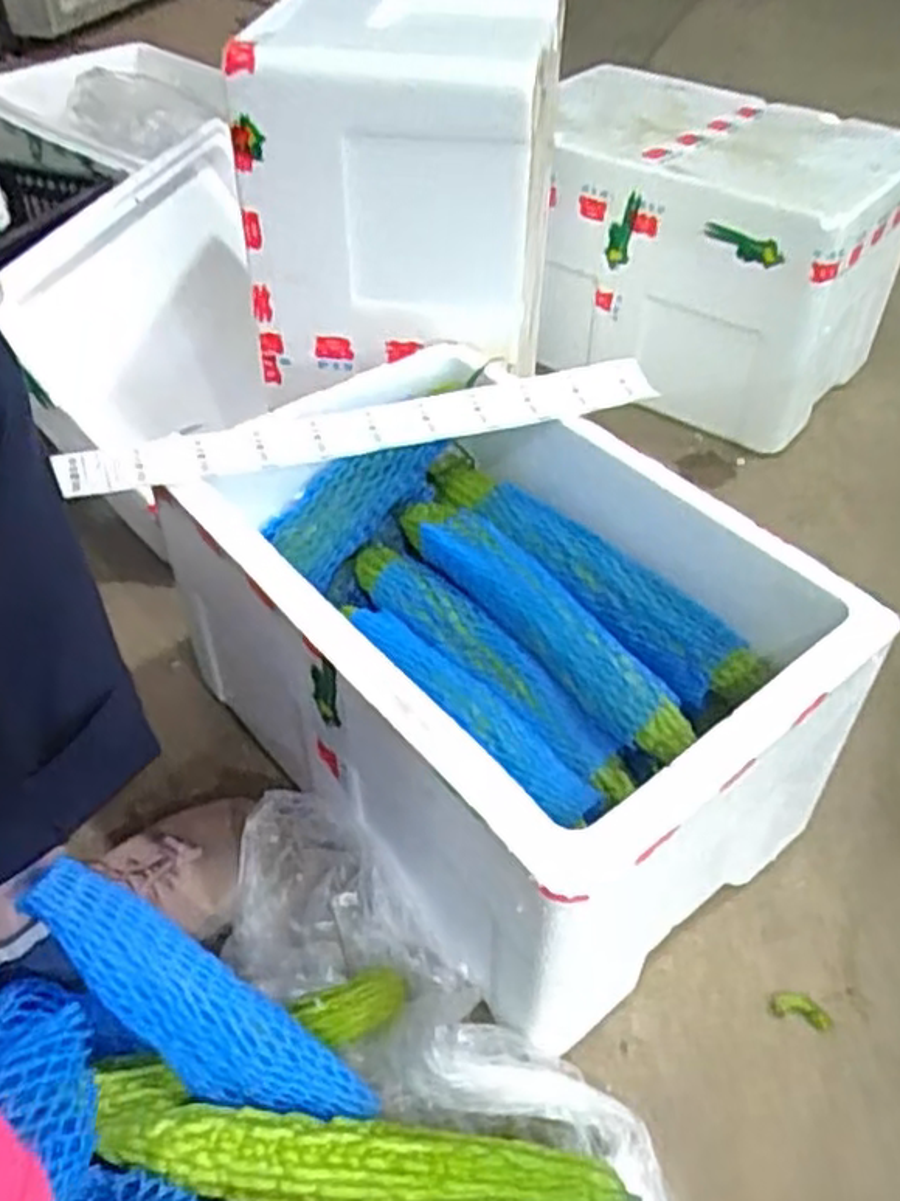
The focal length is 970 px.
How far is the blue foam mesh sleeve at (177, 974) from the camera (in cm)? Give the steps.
Endpoints: (56, 862), (364, 1118)
True span ≈ 22.8 cm
Span in pixels = √((364 − 56)² + (1118 − 862)²) = 400 px
Depth = focal length × true span ÷ span in pixels = 970 × 22.8 ÷ 400 = 55.3 cm
